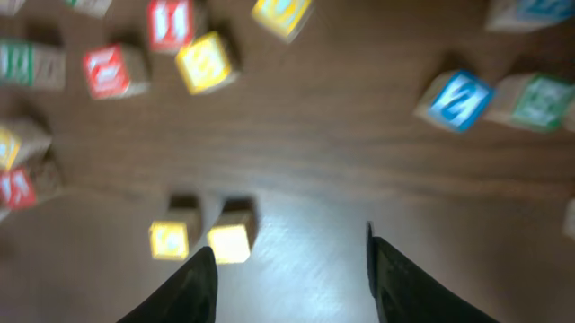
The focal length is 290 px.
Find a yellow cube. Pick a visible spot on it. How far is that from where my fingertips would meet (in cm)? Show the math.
Where the fingertips would meet: pixel (283, 266), depth ≈ 9.5 cm
Yellow cube: pixel (202, 61), depth ≈ 20.4 cm
Ahead = object depth - fingertip depth = 20.4 - 9.5 = 10.9 cm
Right of the fingertips ≈ -5.7 cm
Down from the fingertips ≈ -10.4 cm
Straight-line distance = √(ahead² + right² + down²) = √(10.9² + (-5.7)² + (-10.4)²) = 16.1 cm
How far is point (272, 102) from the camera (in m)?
0.236
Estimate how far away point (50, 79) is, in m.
0.235
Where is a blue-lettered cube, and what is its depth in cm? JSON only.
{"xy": [517, 16], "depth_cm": 18.3}
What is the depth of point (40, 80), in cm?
22.7
